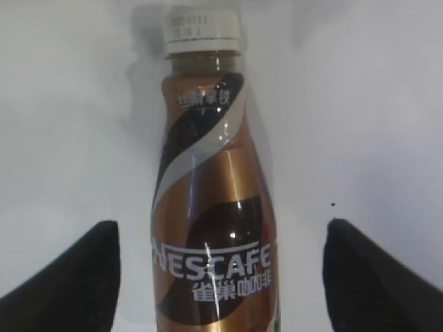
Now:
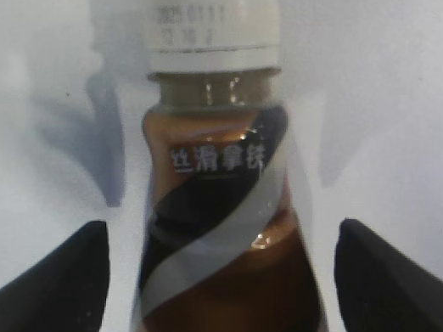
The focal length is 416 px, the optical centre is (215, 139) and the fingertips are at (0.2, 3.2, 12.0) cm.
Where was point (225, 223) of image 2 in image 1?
[207, 135]
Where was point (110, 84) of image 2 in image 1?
[141, 71]
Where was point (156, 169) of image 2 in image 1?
[169, 110]
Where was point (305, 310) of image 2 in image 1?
[255, 190]
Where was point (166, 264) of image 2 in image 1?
[173, 163]
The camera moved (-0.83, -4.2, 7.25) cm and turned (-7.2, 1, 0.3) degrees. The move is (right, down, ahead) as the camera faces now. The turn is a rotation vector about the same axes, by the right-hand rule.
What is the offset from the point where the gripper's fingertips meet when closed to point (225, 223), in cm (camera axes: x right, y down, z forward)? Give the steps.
In image 1: (207, 135)
Lens distortion: small
Without the rotation = (207, 135) rotated by (7.2, -1, -0.3) degrees = (199, 82)
Disparity in y = 82 - 223 = -141 px
Pixels from centre = 82 - 139 = -57 px
Depth = (focal length * move down - pixels from centre * move ahead) / disparity = (416 * (-4.2) - (-57) * 7.25) / (-141) = (-1747.2 - (-413.25)) / (-141) = -1333.95 / (-141) = 9.5 cm
Right of the camera = (x - centre x) * depth / focal length = (225 - 215) * 9.5 / 416 = 0.2 cm
Down from the camera = (y - centre y) * depth / focal length = (223 - 139) * 9.5 / 416 = 1.9 cm
Offset = (right, down, depth) - fingertips = (0.2, 1.9, 9.5) - (0.2, 3.2, 12.0) = (0.0, -1.3, -2.5) cm
If I closed now, would that point be between the fingertips? no
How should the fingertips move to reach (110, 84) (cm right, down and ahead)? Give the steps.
In image 1: (141, 71)
Lens distortion: small
Without the rotation = (141, 71) rotated by (7.2, -1, -0.3) degrees = (131, 16)
Disparity in y = 16 - 84 = -68 px
Pixels from centre = 16 - 139 = -123 px
Depth = (focal length * move down - pixels from centre * move ahead) / disparity = (416 * (-4.2) - (-123) * 7.25) / (-68) = (-1747.2 - (-891.75)) / (-68) = -855.45 / (-68) = 12.6 cm
Right of the camera = (x - centre x) * depth / focal length = (110 - 215) * 12.6 / 416 = -3.2 cm
Down from the camera = (y - centre y) * depth / focal length = (84 - 139) * 12.6 / 416 = -1.7 cm
Offset = (right, down, depth) - fingertips = (-3.2, -1.7, 12.6) - (0.2, 3.2, 12.0) = (-3.4, -4.9, 0.6) cm
If I closed now, would that point be between the fingertips? no
